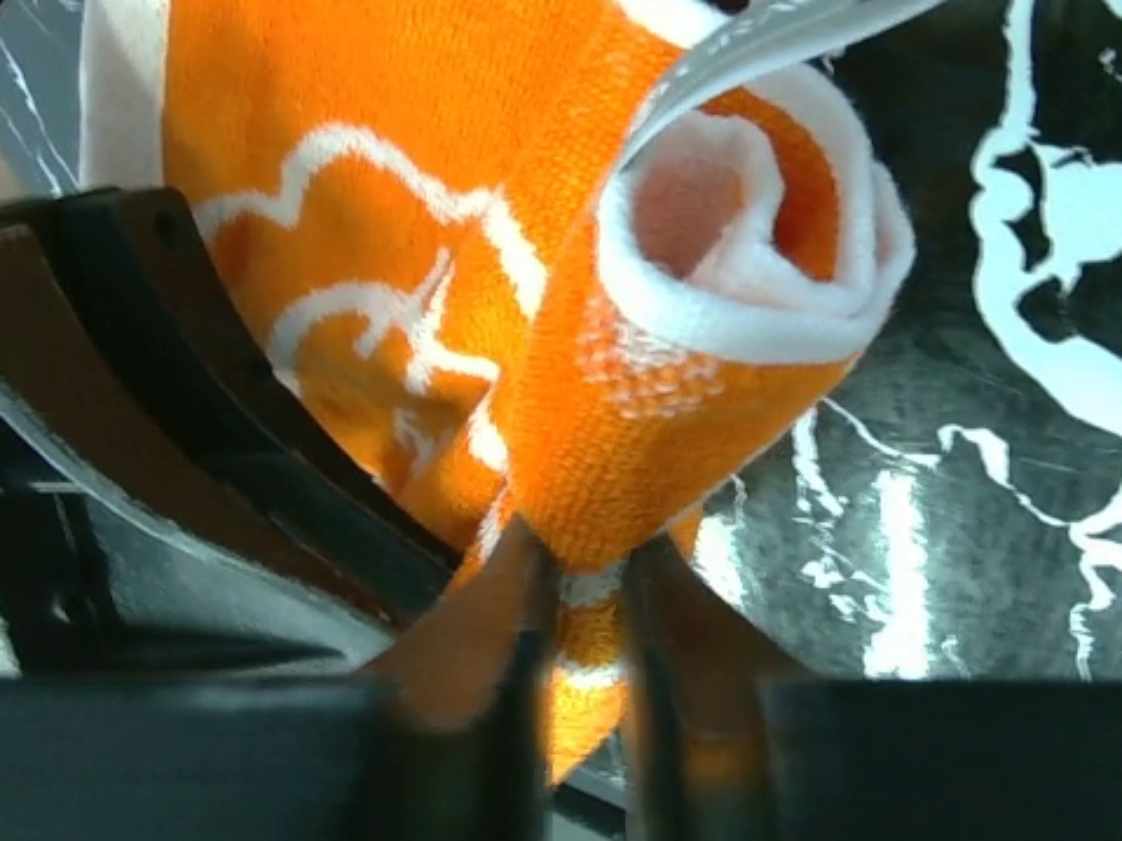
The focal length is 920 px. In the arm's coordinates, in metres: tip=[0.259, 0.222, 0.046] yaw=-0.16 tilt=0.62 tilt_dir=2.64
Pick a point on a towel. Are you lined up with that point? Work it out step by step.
Towel: at (385, 62)
Spot straight below the gripper: (700, 398)
Error right in the image ≈ -0.056 m
Error up in the image ≈ 0.057 m
Image right, in the arm's axes = (cos(yaw), sin(yaw)) = (cos(-0.16), sin(-0.16)) = (0.987, -0.159)
Image up, in the arm's axes = (-sin(yaw), cos(yaw)) = (0.159, 0.987)
Move = error right × image right + error up × image up = -0.056 × (0.987, -0.159) + 0.057 × (0.159, 0.987) = (-0.046, 0.065) m
Target = tip + move = (0.259, 0.222) + (-0.046, 0.065) = (0.213, 0.287) m
Length of the move = √((-0.046)² + 0.065²) = 0.080 m
Lined up (within 0.02 m)? 0.080 ≥ 0.02, so no
